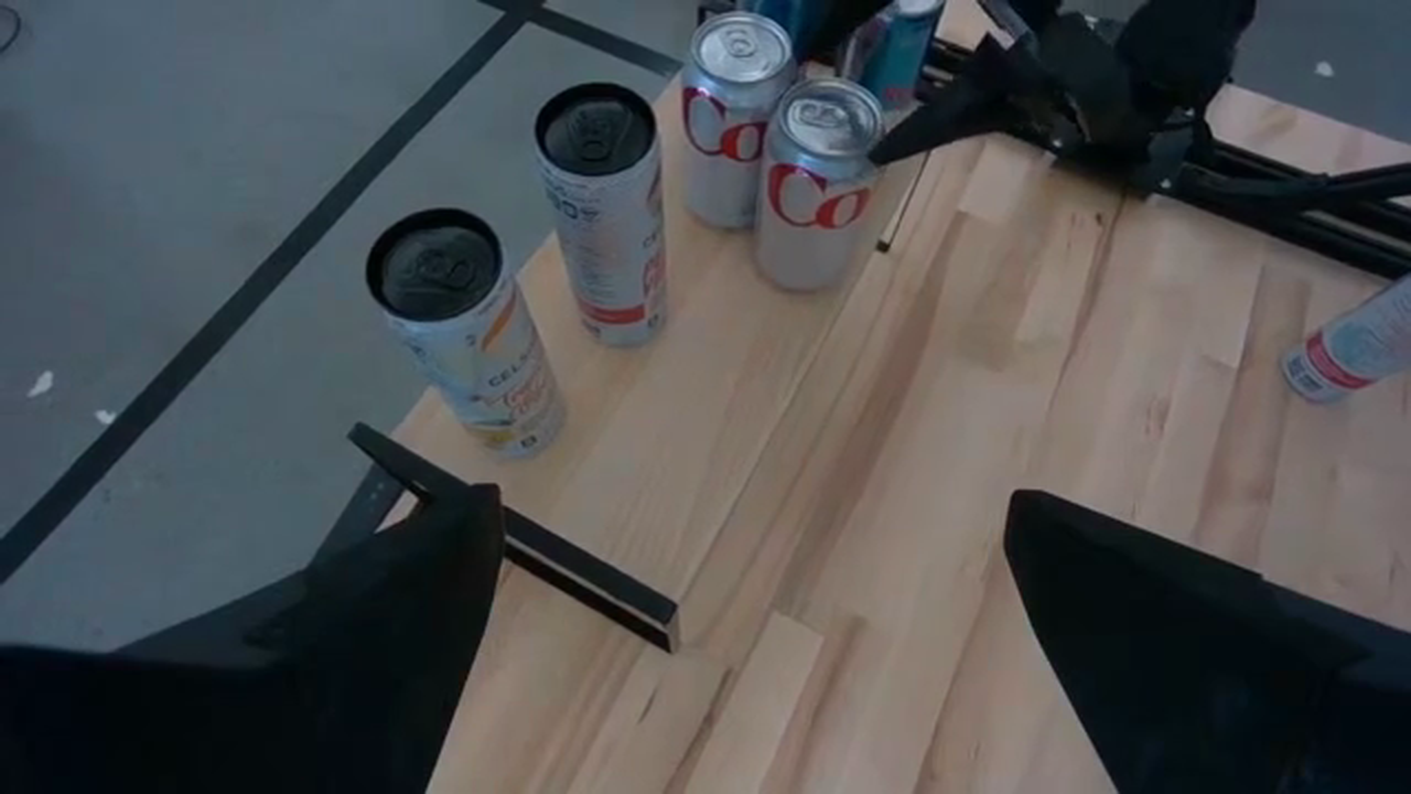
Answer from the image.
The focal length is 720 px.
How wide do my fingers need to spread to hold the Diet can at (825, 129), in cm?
About 6.1 centimetres
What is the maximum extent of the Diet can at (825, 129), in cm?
About 12.7 centimetres
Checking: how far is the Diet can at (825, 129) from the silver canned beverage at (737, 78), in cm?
About 5.4 centimetres
